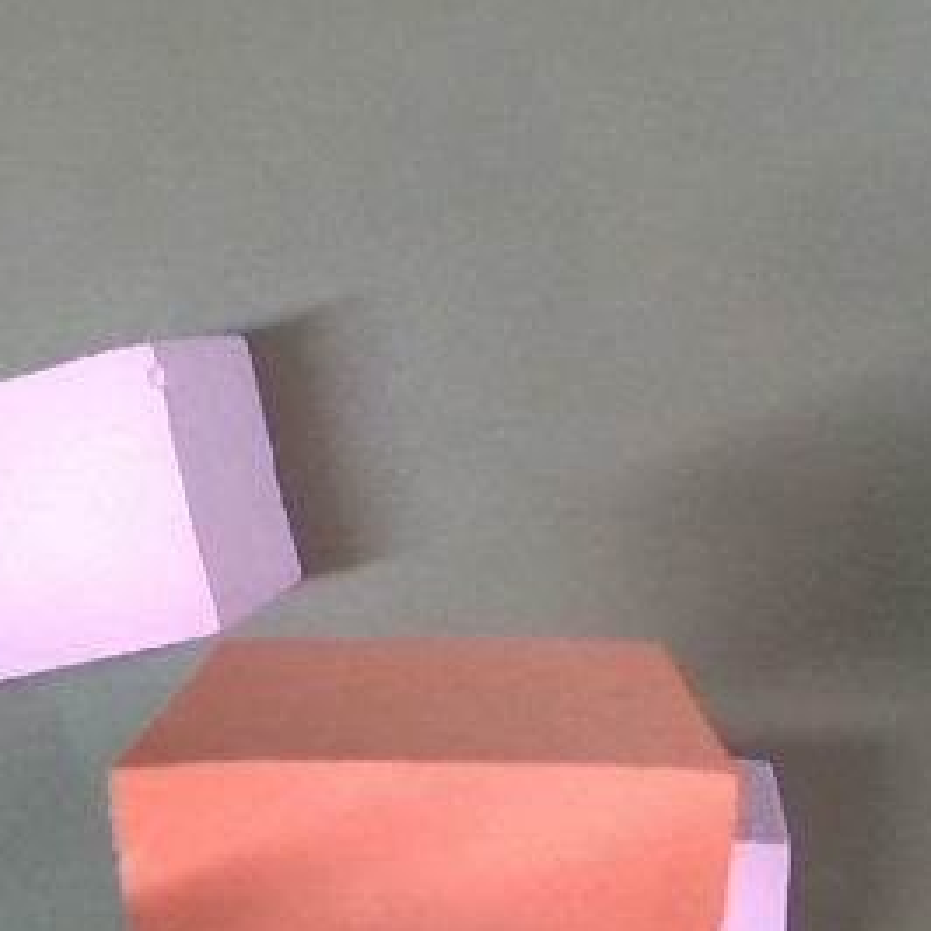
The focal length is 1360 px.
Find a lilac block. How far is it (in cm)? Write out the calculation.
Position in the image: (103, 488)
Edge pixels: (71, 363), (138, 649)
Size in the image = √((138 − 71)² + (649 − 363)²) = 294 px
Actual size ≈ 6.3 cm
Depth = focal length × actual size / size in the image = 1360 × 6.3 / 294 = 29.1 cm
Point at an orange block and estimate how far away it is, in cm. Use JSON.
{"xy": [428, 866], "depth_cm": 13.4}
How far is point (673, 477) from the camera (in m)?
0.333
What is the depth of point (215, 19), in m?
0.330
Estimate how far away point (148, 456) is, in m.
0.287
